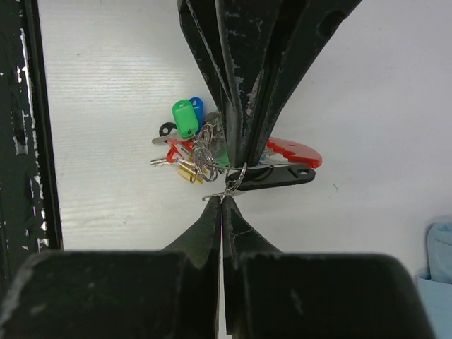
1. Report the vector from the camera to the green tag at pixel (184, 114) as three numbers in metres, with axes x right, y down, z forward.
-0.041, -0.055, 0.272
